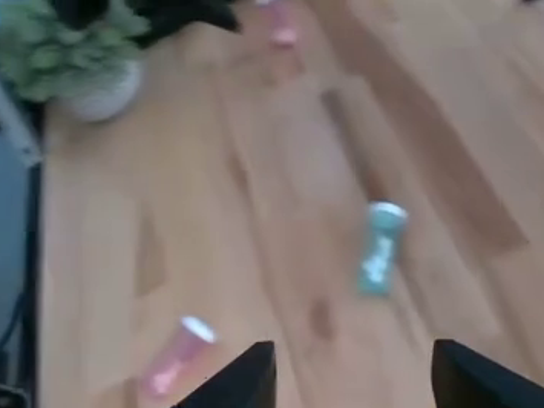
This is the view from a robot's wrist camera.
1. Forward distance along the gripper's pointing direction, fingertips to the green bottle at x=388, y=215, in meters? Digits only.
0.253
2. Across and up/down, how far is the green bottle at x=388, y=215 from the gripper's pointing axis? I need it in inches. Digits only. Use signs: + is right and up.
1.7, -1.2
